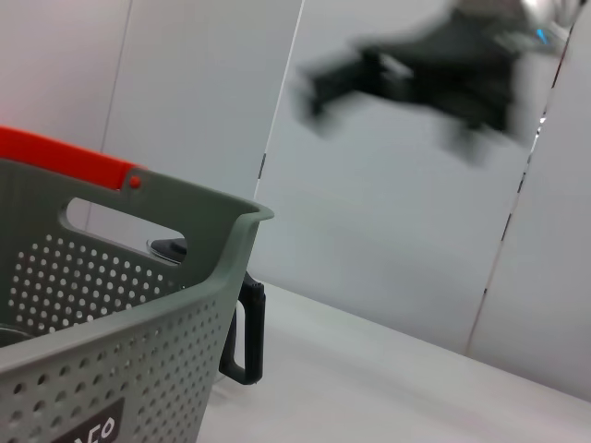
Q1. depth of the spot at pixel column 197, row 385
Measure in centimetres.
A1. Roughly 34.1 cm from the viewpoint.

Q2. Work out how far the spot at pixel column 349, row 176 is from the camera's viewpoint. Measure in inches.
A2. It's 35.9 in away.

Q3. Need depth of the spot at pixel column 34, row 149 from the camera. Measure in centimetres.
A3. Close to 44.3 cm.

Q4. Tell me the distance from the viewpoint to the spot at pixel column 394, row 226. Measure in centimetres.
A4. It's roughly 89.6 cm from the lens.

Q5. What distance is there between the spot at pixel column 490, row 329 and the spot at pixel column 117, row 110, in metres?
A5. My estimate is 0.623 m.

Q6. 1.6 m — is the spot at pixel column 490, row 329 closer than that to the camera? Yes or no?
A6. Yes.

